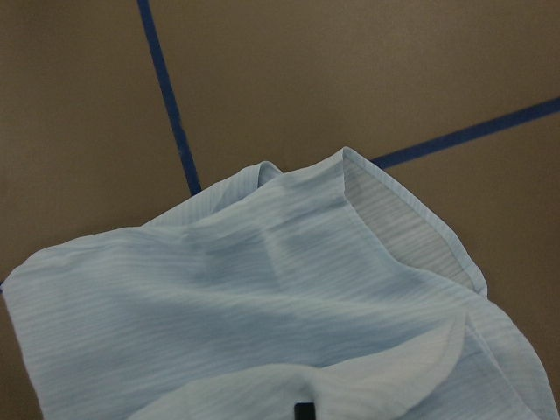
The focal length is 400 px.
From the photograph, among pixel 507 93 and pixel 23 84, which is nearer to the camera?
pixel 507 93

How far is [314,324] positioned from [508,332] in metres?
0.13

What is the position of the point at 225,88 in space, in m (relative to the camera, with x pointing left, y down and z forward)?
(0.046, -0.099, 0.333)

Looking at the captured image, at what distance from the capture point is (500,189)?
0.28m

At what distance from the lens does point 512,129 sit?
0.29 m

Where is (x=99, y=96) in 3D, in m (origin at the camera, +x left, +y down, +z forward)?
(0.159, -0.098, 0.354)

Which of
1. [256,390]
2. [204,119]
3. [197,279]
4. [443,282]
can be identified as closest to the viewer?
[256,390]

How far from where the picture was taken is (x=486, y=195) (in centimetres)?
28.4

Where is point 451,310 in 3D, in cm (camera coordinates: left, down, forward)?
(-11.4, 6.8, 27.3)

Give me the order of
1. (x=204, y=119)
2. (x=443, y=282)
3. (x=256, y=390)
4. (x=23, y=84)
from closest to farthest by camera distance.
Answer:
(x=256, y=390) → (x=443, y=282) → (x=204, y=119) → (x=23, y=84)

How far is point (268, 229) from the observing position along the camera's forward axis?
0.985 feet

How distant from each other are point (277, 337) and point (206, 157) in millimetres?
151

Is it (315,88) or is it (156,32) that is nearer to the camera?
(315,88)

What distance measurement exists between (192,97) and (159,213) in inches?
3.96

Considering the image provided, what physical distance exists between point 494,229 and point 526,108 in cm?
8.9

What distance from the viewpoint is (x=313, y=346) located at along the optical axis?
0.942 feet

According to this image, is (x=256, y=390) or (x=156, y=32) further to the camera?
(x=156, y=32)

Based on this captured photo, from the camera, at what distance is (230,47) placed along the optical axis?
335mm

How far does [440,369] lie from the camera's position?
248 millimetres

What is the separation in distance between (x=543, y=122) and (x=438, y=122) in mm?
71

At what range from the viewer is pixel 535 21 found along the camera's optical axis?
292 millimetres

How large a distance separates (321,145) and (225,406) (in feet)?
0.63

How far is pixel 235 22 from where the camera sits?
0.34m
